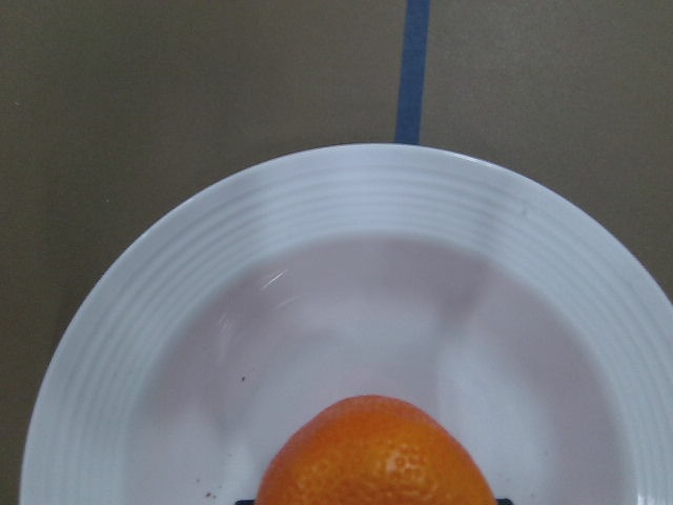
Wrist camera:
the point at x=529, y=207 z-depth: 16.1 centimetres
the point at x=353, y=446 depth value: 13.9 centimetres
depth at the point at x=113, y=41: 20.3 centimetres
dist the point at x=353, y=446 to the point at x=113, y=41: 18.5 centimetres
